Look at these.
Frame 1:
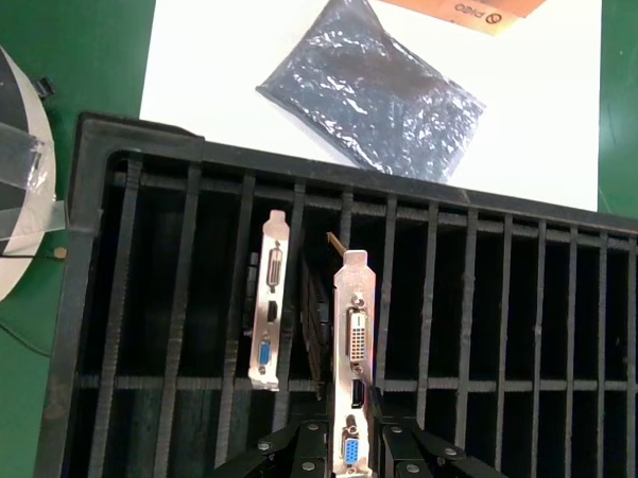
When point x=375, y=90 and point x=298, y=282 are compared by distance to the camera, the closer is point x=298, y=282.
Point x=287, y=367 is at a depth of 30.2 centimeters.
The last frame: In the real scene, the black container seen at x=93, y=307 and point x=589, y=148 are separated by 63.2 centimeters, point to point.
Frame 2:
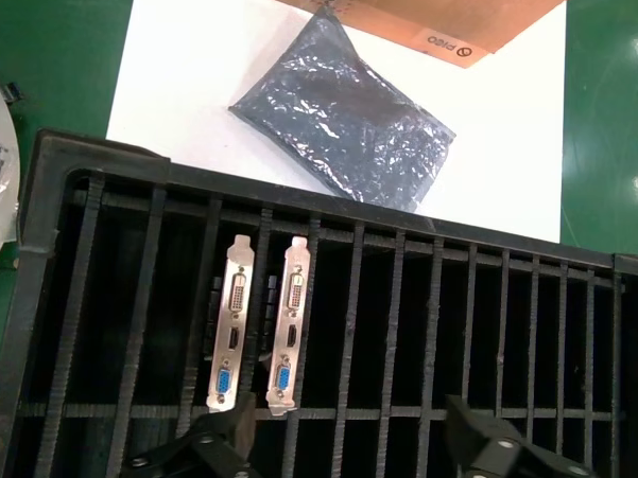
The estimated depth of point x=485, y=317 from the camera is 39.6 centimeters.
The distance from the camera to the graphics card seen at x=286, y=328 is 29.8 centimeters.
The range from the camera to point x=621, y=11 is 186.9 centimeters.
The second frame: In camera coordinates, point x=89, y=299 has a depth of 30.0 centimeters.
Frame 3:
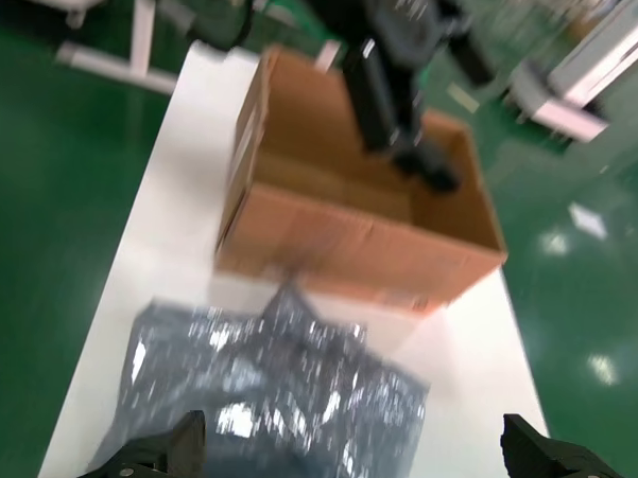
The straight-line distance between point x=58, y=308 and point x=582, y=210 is 283.6 centimeters.
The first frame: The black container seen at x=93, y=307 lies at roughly 28.0 centimeters from the camera.
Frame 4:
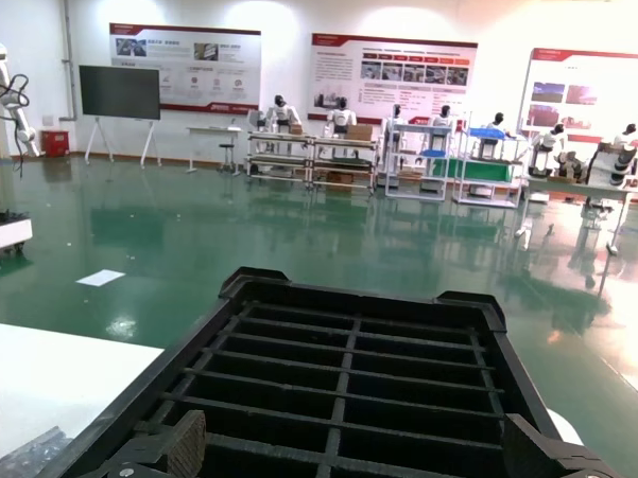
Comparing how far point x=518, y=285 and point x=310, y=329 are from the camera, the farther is point x=518, y=285.
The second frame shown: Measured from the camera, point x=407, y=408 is 34.3 centimeters away.
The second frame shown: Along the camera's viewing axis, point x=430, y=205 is 51.5 centimeters out.
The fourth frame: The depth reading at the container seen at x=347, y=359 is 42.7 centimeters.
